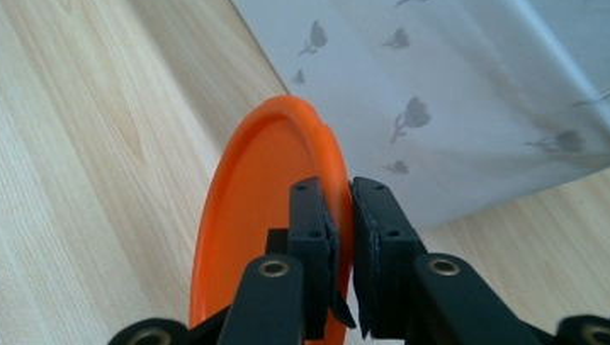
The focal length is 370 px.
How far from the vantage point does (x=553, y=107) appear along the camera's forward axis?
0.16 metres

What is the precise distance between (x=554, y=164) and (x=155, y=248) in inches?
9.74

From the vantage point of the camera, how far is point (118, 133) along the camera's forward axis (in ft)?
0.93

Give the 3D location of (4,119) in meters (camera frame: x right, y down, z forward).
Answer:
(-0.214, -0.037, 0.263)

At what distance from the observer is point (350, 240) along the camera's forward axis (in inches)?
3.83

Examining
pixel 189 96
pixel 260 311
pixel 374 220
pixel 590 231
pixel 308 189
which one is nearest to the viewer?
pixel 260 311

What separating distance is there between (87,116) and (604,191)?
0.53m

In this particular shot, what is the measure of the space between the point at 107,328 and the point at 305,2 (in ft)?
0.84

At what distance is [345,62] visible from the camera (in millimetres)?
253

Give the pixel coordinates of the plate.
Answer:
(265,199)

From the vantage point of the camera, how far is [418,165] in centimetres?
23.9

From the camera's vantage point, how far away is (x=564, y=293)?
1.145 feet

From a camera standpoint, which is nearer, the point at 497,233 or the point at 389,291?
the point at 389,291

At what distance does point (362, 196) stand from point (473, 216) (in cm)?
29.2

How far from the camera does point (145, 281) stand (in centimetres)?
25.0

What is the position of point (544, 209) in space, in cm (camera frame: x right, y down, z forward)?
(25.0, 3.9, 38.1)

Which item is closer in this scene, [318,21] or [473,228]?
[318,21]

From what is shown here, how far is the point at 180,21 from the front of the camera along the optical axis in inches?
13.18
